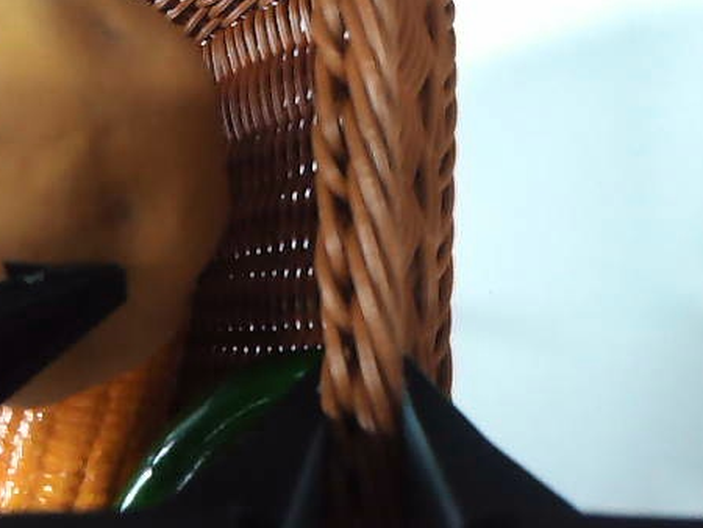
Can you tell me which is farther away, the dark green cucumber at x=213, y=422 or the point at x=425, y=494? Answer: dark green cucumber at x=213, y=422
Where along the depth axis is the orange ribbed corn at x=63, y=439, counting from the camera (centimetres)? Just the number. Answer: 19.1
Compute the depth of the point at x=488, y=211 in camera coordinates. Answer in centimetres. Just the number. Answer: 35.7
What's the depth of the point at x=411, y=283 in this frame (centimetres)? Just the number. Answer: 12.2
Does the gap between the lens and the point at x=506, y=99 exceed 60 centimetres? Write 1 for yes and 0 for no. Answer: 0
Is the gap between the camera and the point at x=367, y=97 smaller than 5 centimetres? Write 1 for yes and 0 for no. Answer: 0
